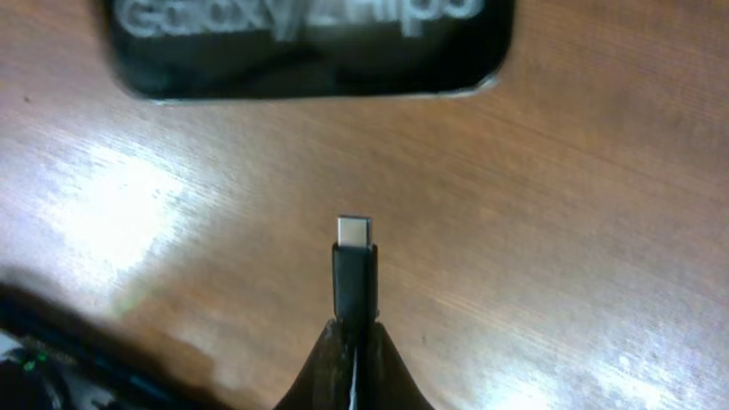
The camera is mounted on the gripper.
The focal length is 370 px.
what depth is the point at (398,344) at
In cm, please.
about 22.1 centimeters
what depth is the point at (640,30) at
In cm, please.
about 16.2 centimeters
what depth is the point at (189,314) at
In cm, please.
about 25.4 centimeters
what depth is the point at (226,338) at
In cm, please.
about 25.1 centimeters
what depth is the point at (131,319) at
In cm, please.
about 26.8 centimeters
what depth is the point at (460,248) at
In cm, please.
about 20.1 centimeters
